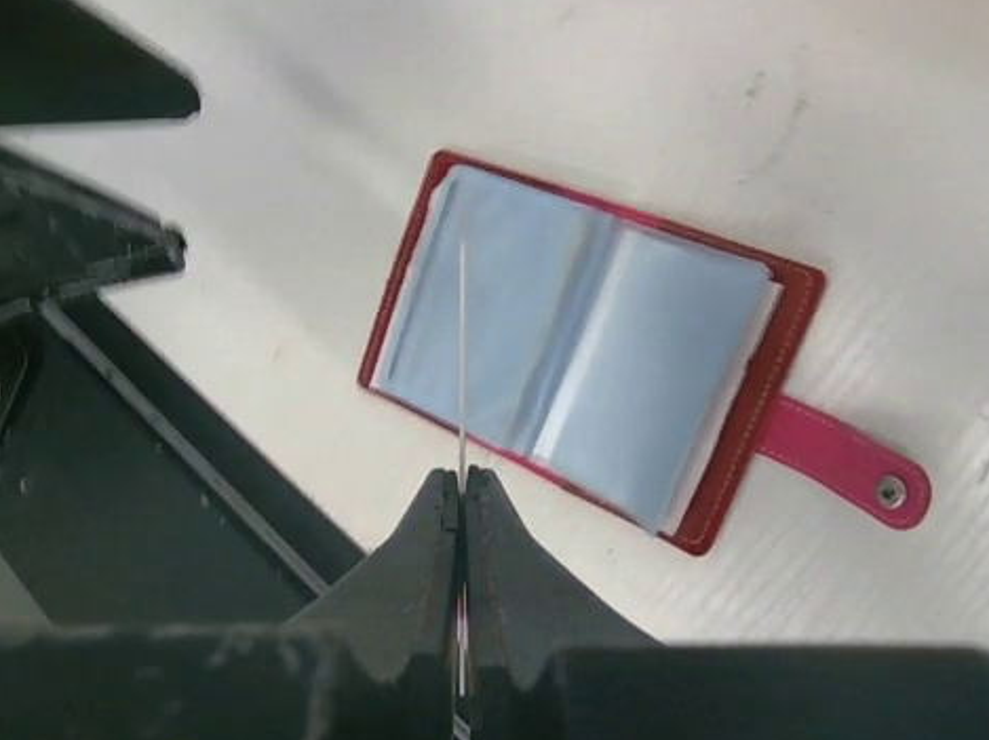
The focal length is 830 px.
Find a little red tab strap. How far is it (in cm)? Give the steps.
Pixel: (878, 479)
Endpoints: (768, 417), (926, 508)
Size in the image = √((926 − 768)² + (508 − 417)²) = 182 px
Physical size ≈ 5.4 cm
Distance from the camera = focal length × physical size ÷ size in the image = 830 × 5.4 ÷ 182 = 24.6 cm
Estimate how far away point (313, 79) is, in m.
0.364
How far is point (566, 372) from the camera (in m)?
0.301
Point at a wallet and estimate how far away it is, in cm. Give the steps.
Pixel: (629, 338)
Endpoints: (618, 513), (711, 235)
Size in the image = √((711 − 618)² + (513 − 235)²) = 293 px
Physical size ≈ 10.2 cm
Distance from the camera = focal length × physical size ÷ size in the image = 830 × 10.2 ÷ 293 = 28.9 cm
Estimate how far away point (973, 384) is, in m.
0.246
